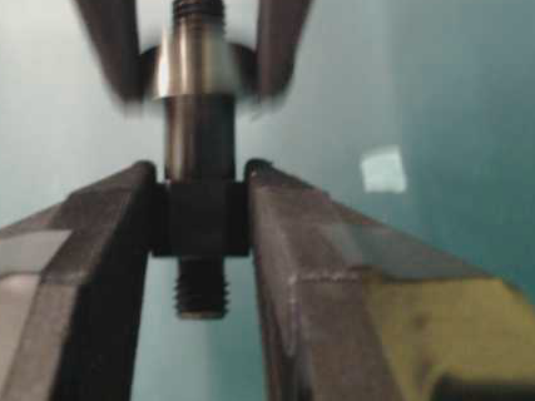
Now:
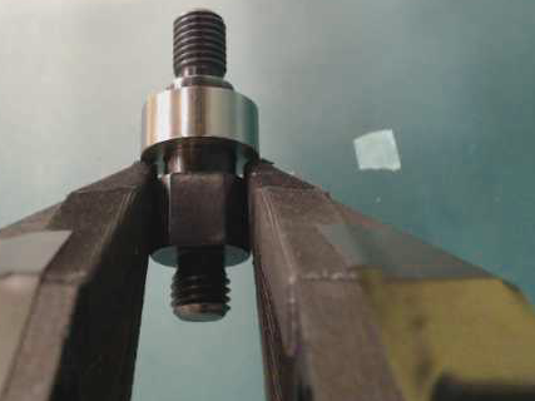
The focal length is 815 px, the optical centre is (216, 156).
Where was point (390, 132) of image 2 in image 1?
[396, 151]
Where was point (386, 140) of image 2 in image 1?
[393, 160]
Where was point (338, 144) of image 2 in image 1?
[347, 164]
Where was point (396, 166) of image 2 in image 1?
[402, 186]
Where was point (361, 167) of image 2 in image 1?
[368, 188]
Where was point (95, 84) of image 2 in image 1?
[108, 105]
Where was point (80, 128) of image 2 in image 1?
[93, 148]
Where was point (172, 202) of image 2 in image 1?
moved
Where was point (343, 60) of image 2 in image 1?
[351, 82]
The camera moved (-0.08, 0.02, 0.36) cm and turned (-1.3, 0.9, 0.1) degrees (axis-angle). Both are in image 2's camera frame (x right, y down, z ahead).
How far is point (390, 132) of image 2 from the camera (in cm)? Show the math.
Match in image 1: (396, 151)
Lens distortion: small
Without the rotation = (396, 151) rotated by (1.3, -0.9, -0.1) degrees = (383, 132)
Shift in x = 383 − 390 = -7 px, too small to triangulate
Depth ≈ 20.8 cm
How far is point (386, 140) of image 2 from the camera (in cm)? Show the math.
Match in image 1: (393, 160)
Lens distortion: small
Without the rotation = (393, 160) rotated by (1.3, -0.9, -0.1) degrees = (380, 141)
Shift in x = 380 − 386 = -6 px, too small to triangulate
Depth ≈ 20.8 cm
